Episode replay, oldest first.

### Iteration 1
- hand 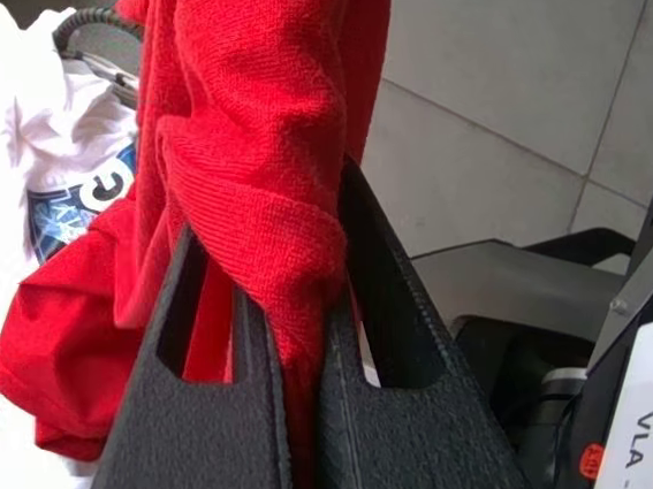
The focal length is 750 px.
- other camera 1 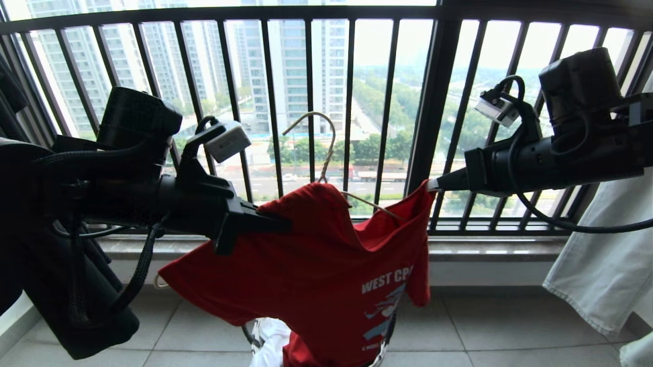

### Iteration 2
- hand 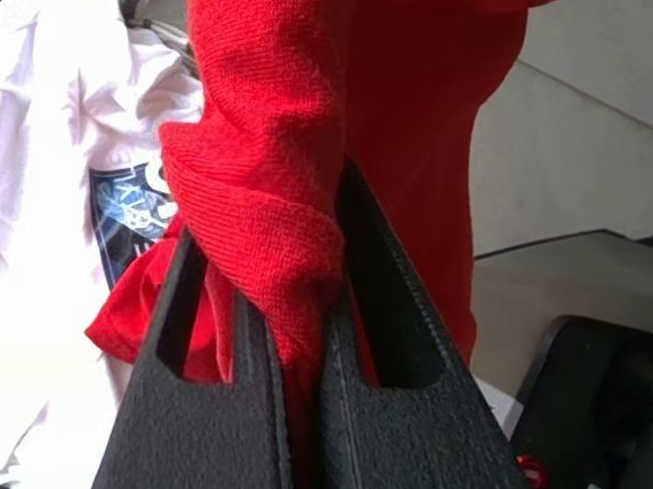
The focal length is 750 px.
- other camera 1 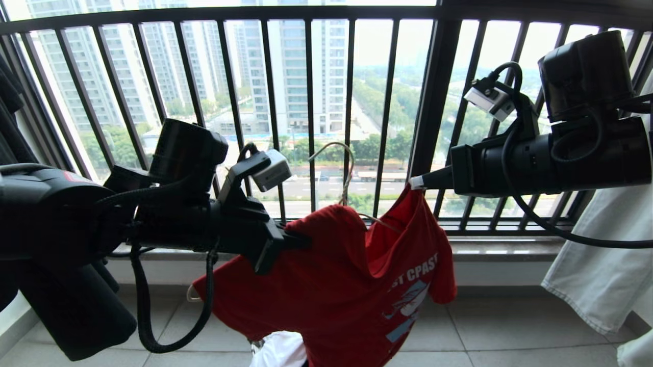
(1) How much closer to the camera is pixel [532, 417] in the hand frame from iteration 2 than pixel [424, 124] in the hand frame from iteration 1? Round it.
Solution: 18 inches
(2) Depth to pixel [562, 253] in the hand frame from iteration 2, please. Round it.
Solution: 26 inches
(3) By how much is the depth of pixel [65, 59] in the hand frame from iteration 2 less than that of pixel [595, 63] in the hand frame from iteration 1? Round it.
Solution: 26 inches
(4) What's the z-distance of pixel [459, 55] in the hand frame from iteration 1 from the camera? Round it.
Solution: 45 inches
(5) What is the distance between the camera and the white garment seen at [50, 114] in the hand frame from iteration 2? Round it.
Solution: 21 inches
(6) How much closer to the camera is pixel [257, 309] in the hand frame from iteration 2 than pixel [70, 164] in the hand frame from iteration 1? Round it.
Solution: 19 inches
